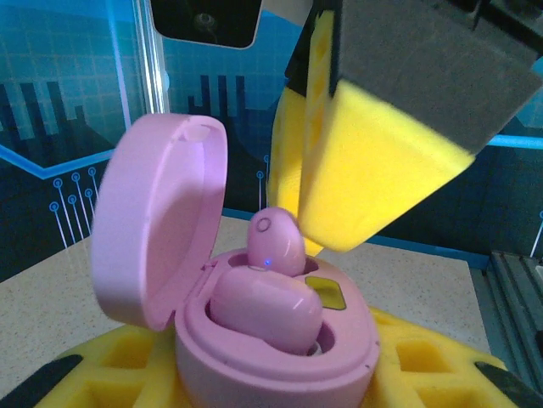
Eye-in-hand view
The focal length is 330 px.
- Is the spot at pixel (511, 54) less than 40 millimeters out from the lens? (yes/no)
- No.
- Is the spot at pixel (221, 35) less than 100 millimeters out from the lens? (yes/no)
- No.
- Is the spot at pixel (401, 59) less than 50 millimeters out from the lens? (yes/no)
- No.
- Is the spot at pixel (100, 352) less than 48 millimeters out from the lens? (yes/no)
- No.
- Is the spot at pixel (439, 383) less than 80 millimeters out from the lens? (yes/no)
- Yes.
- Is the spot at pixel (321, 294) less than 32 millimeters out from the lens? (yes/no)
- No.
